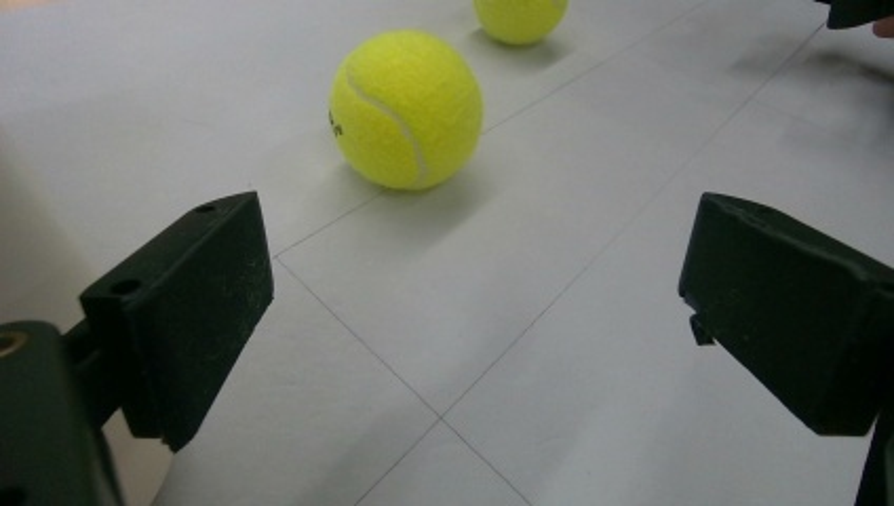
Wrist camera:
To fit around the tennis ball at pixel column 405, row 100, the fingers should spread 6.1 centimeters.
